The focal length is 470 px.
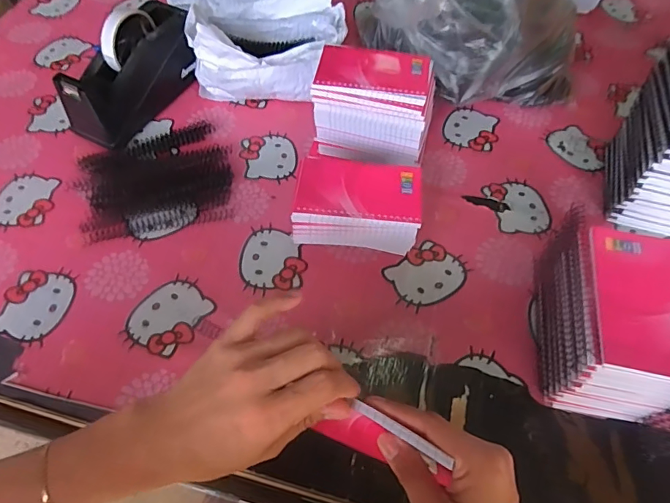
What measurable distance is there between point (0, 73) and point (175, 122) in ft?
1.015

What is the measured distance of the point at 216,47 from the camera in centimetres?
57.5

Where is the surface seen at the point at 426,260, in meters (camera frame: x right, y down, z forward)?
(0.103, 0.010, 0.529)

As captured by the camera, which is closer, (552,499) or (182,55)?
(552,499)

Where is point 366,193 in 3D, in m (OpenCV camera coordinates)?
(0.033, -0.061, 0.492)

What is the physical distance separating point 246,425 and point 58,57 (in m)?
0.738

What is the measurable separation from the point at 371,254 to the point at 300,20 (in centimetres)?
39.2

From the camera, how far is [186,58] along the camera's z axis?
26.19 inches

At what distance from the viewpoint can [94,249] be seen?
1.739ft

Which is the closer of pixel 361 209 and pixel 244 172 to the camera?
pixel 361 209

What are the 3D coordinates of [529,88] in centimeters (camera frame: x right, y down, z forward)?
(27.1, -22.7, 65.1)

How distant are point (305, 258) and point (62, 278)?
0.268 metres

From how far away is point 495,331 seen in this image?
483 mm

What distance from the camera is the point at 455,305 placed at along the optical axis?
499 mm

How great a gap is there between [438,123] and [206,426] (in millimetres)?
519

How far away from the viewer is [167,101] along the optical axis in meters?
0.667

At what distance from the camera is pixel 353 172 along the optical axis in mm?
509

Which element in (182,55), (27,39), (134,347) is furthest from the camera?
(27,39)

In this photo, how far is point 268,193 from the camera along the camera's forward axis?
0.584m

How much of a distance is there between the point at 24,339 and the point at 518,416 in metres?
0.491

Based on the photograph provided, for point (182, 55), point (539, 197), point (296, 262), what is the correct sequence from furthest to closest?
point (182, 55), point (539, 197), point (296, 262)

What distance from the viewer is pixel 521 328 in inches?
19.20

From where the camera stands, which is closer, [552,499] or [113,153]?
[552,499]
